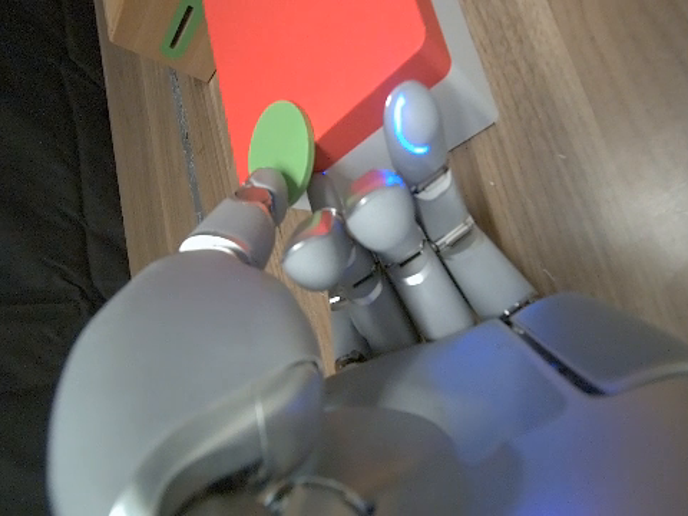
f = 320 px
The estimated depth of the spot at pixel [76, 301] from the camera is 50.8 cm.
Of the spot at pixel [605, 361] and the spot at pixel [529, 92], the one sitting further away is the spot at pixel [529, 92].
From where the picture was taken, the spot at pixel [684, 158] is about 11.6 cm away.
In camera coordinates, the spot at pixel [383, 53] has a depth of 11.1 cm.
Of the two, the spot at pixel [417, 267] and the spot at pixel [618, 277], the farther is the spot at pixel [618, 277].
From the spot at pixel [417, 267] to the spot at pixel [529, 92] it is 11.7 cm.
